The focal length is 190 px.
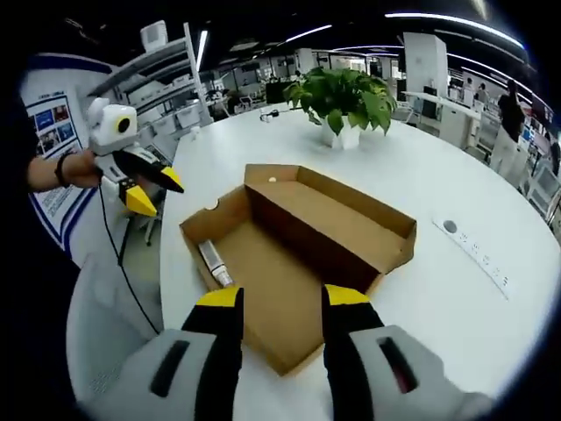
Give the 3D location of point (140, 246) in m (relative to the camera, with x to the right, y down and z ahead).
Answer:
(-1.459, 0.413, 1.478)

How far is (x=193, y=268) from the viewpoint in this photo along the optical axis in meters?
0.324

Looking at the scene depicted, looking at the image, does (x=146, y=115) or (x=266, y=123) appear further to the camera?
(x=146, y=115)

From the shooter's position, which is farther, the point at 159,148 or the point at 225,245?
the point at 159,148

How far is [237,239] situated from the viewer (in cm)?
36.3

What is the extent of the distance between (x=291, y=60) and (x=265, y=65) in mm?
870

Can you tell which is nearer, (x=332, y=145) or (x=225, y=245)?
(x=225, y=245)

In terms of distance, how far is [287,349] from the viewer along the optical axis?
0.629 ft

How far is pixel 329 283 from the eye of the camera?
0.863 feet

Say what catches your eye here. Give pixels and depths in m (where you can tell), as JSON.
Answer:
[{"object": "round socket", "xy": [473, 247]}, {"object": "box", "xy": [298, 236], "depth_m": 0.290}, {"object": "plant", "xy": [346, 105], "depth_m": 0.450}, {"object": "tube", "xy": [212, 261], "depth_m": 0.294}]

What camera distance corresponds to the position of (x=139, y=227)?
1.652 m

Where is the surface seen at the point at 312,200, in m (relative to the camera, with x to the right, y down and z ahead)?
(0.059, -0.013, 0.349)

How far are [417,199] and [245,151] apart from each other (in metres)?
0.637

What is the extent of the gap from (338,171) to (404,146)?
1.145 ft

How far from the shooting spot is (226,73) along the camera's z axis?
14.435 ft

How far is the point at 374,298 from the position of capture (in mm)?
227

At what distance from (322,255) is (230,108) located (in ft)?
17.738

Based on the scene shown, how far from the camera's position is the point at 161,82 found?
9.273 feet
